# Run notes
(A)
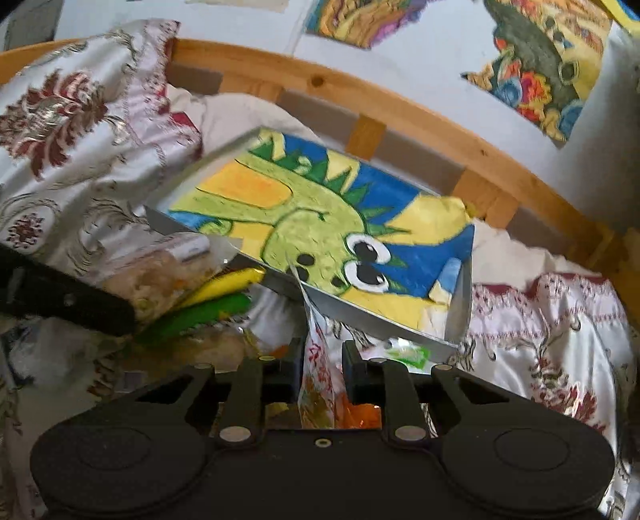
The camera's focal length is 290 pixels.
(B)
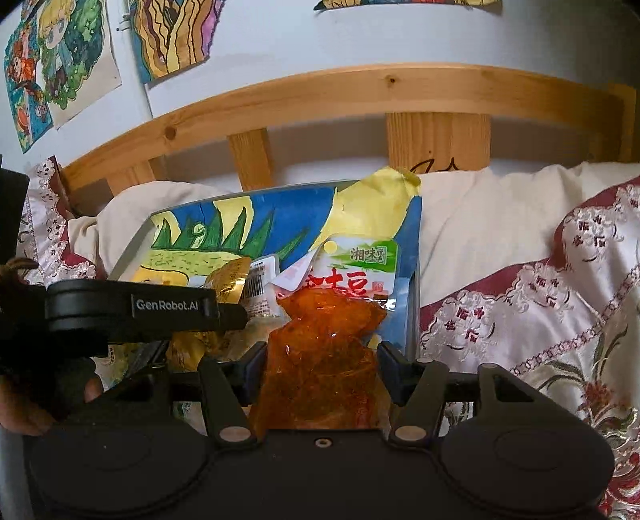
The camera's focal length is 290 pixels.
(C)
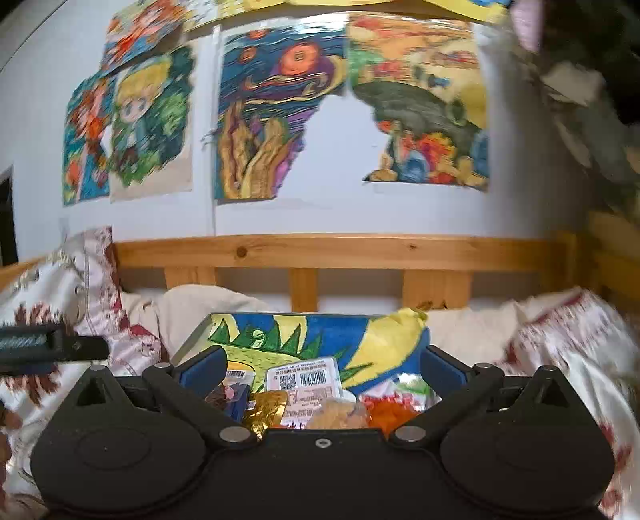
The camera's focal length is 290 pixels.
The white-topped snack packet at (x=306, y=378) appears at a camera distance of 14.7 inches.
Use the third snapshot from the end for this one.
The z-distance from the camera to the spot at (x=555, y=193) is 15.3 inches.
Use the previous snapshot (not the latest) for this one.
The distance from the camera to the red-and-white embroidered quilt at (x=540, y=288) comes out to 7.0 inches.
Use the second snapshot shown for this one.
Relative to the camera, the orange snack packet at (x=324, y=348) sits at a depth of 5.3 inches.
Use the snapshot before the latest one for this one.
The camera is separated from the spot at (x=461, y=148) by 11.2 inches.
